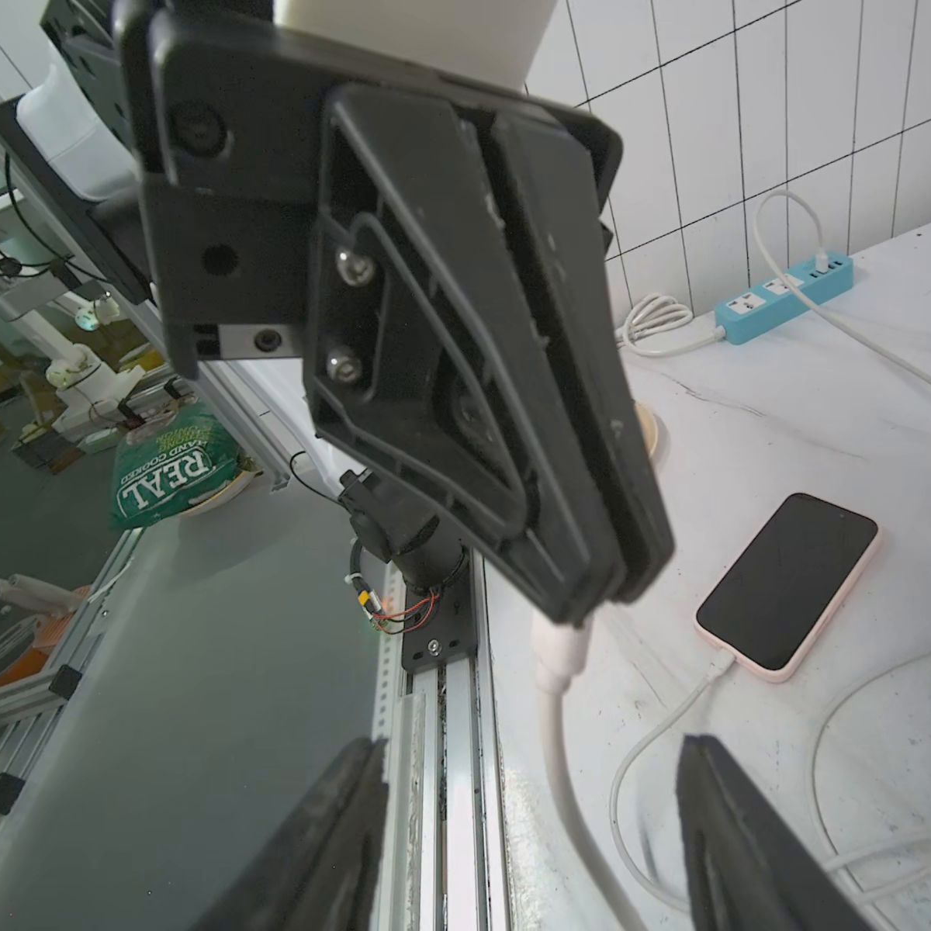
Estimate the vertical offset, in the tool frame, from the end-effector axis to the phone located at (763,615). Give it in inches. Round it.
down 7 inches
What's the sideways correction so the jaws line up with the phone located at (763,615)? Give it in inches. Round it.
right 7 inches
